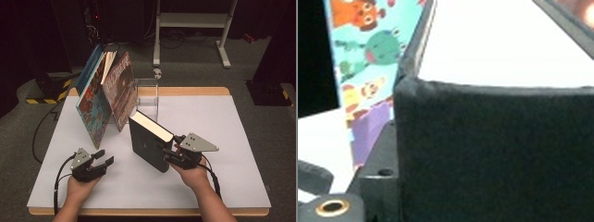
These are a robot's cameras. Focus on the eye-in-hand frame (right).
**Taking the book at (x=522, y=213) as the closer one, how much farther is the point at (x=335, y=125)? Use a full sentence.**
Behind the book at (x=522, y=213), at a greater camera distance, sits the point at (x=335, y=125), by 43.5 cm.

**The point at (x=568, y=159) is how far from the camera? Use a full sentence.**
Relative to the camera, the point at (x=568, y=159) sits at a depth of 6.0 cm.

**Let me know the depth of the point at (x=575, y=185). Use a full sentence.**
In camera coordinates, the point at (x=575, y=185) has a depth of 6.2 cm.

